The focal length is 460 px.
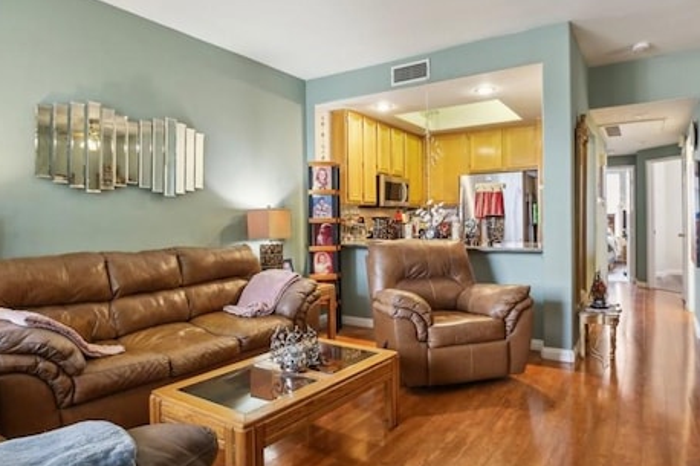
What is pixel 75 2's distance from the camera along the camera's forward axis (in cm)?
315

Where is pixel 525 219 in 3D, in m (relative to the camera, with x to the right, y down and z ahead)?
(2.09, -0.17, 5.62)

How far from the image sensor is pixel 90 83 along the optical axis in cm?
326

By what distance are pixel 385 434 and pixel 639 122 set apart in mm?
5320

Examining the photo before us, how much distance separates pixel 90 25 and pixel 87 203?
4.26 ft

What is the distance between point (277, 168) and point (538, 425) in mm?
3367

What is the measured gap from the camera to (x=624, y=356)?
13.3 feet

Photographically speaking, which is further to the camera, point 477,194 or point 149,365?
point 477,194

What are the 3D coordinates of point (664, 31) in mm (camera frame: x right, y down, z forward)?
(2713, -1751, 4065)

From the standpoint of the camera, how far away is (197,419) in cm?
192

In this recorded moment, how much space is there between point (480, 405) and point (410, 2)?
2.85m

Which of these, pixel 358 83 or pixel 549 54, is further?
pixel 358 83

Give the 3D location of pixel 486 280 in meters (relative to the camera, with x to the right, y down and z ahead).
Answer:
(1.29, 0.44, 4.43)

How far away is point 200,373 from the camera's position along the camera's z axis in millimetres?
2764

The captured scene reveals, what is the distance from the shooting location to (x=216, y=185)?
424cm

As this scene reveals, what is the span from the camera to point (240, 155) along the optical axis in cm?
448

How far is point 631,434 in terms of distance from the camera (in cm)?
259

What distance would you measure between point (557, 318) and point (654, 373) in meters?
0.75

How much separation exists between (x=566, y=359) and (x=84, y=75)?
4300 millimetres

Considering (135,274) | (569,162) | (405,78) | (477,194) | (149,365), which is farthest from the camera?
(477,194)

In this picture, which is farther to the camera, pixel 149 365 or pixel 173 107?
pixel 173 107

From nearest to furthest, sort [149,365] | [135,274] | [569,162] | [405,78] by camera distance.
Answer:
[149,365]
[135,274]
[569,162]
[405,78]

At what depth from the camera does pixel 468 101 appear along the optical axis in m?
5.09
